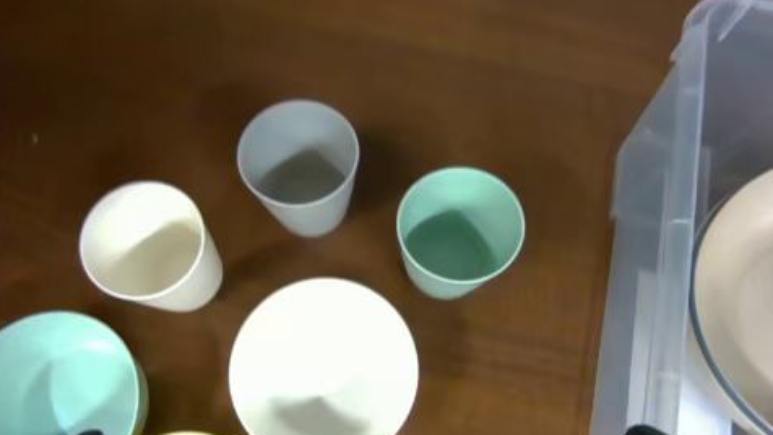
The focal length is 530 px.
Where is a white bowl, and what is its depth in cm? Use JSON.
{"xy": [325, 351], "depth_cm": 38.2}
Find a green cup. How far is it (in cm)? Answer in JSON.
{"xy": [462, 219], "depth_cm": 38.9}
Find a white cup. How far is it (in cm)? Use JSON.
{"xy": [151, 262], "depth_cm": 37.9}
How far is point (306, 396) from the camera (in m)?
0.375
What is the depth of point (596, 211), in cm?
41.7
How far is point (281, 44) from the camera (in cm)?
46.6
